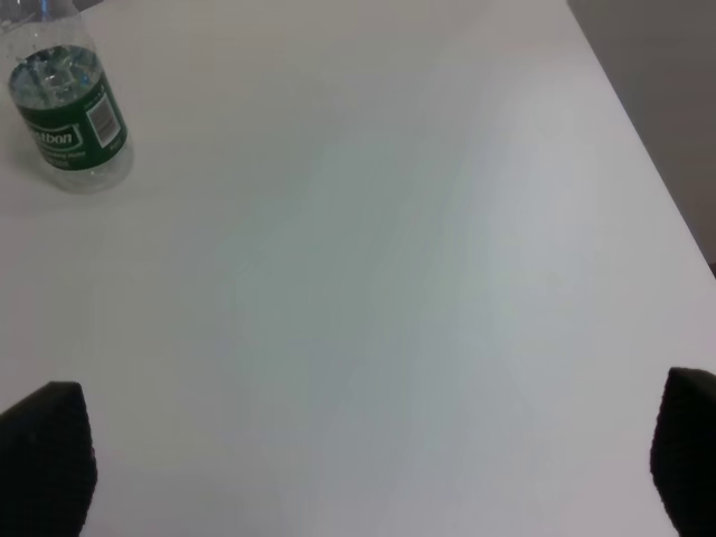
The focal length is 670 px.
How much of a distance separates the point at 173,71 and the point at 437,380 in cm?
33.3

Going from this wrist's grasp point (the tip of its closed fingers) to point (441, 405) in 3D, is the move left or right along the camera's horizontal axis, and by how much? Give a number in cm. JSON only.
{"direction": "right", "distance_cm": 4.2}

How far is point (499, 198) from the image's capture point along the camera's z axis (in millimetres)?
453

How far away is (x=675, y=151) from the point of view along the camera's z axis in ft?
2.877

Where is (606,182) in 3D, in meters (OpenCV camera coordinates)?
(0.171, -0.061, 0.461)

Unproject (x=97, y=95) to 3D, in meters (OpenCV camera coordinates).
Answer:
(-0.158, -0.108, 0.417)

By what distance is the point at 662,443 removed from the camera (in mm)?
120

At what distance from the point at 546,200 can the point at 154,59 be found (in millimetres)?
327

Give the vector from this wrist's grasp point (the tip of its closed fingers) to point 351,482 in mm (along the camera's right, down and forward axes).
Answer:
(-6, 75, 220)

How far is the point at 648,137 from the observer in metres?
0.852

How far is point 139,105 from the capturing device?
512mm

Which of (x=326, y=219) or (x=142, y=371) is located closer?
(x=142, y=371)

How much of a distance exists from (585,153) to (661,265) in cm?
10.2

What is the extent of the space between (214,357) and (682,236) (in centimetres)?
30.0

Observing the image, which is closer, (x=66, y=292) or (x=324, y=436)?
(x=324, y=436)

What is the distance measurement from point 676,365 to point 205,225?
295 mm

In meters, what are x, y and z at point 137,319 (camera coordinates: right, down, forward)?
(-0.128, 0.027, 0.399)

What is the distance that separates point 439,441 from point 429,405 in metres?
0.020

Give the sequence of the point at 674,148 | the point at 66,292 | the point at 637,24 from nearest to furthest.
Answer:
the point at 66,292 → the point at 637,24 → the point at 674,148

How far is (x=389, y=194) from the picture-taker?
45.6 centimetres

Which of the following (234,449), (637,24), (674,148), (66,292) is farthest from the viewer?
(674,148)

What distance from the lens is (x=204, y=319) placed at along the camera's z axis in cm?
39.8

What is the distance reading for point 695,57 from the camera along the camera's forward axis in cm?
75.6

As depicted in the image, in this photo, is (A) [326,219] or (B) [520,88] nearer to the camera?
(A) [326,219]

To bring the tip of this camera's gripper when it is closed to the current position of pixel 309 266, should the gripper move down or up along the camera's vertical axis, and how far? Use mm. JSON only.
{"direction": "up", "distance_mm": 34}

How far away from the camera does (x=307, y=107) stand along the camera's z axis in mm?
510

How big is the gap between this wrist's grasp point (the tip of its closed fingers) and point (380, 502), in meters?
0.229
